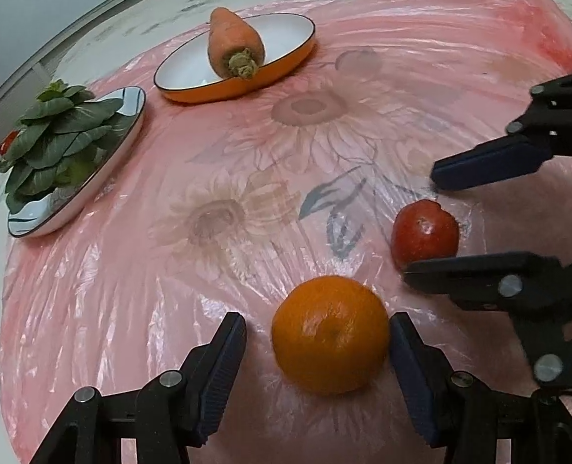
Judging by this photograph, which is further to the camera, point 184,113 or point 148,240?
point 184,113

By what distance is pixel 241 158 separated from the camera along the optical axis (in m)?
0.182

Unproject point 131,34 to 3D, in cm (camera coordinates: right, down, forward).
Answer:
(-33.6, -41.5, 49.1)

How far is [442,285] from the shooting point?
9.8 cm

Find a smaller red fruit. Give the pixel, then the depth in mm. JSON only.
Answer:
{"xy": [426, 235], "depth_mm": 111}

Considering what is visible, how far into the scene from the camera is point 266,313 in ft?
0.420

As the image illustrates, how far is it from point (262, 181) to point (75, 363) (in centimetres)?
15.0

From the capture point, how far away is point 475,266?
0.275 feet

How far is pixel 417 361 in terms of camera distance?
8.1 centimetres

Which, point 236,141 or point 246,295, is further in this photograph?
point 236,141

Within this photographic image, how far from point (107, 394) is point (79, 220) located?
0.424ft

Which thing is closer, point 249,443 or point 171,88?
point 249,443

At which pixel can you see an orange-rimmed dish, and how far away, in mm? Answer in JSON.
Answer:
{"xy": [293, 63], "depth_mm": 235}

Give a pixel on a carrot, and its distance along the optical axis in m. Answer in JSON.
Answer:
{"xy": [233, 43], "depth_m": 0.211}

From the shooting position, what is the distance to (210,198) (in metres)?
0.168

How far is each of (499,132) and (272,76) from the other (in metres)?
0.176

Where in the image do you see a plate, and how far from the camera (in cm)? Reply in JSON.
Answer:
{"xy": [63, 223], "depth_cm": 19.3}

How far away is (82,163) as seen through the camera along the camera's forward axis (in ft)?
0.698

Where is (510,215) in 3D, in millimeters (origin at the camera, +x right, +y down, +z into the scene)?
(112, -9, 125)

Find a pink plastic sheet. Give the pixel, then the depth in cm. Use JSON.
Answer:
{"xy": [213, 278], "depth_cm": 14.1}

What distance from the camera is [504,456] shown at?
2.89 inches

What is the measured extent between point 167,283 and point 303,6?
370 mm
